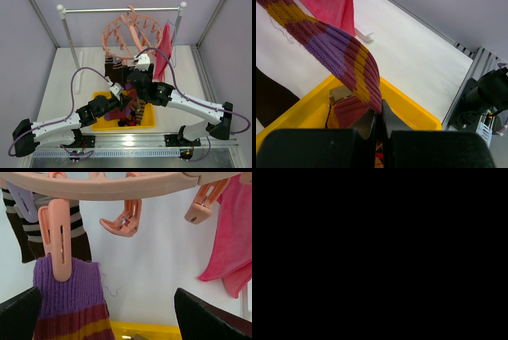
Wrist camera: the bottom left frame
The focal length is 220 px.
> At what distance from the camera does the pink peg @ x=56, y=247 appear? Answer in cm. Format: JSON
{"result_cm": 13.9}
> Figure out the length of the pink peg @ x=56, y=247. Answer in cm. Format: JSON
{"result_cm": 5.1}
